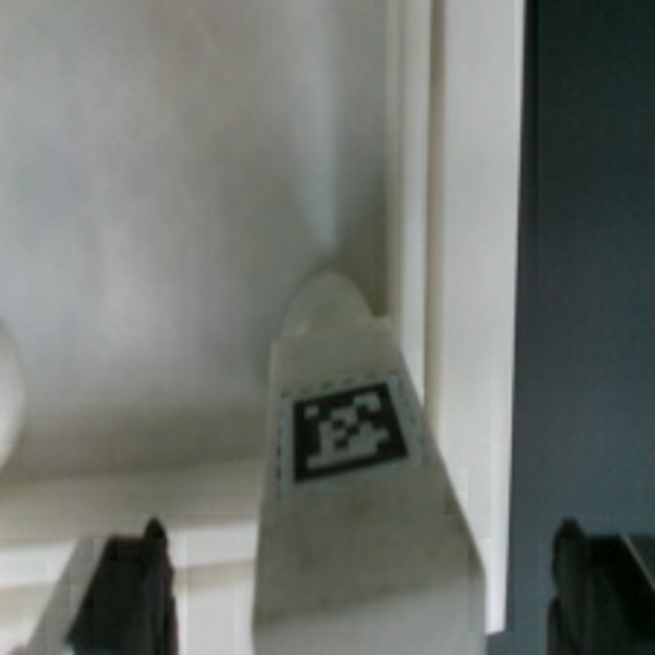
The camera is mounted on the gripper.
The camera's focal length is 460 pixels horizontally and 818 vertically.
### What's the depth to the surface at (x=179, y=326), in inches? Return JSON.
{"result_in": 5.8}

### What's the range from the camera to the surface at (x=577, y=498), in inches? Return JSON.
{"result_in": 6.7}

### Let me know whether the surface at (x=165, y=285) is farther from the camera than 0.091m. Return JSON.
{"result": true}

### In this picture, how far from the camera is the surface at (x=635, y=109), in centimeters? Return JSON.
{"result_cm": 14.9}

